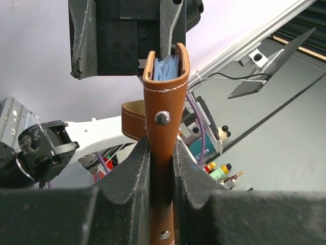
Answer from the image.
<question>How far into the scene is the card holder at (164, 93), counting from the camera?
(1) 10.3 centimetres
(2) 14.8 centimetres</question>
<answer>(1)</answer>
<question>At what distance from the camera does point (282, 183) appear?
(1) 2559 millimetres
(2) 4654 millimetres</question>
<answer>(1)</answer>
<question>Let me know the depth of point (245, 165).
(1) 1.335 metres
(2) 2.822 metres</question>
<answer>(2)</answer>
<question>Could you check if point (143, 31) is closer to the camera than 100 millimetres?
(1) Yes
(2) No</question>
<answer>(2)</answer>
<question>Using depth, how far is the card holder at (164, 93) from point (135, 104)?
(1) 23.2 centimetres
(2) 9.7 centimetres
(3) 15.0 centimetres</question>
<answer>(2)</answer>
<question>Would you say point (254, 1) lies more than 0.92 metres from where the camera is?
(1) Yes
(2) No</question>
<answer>(2)</answer>
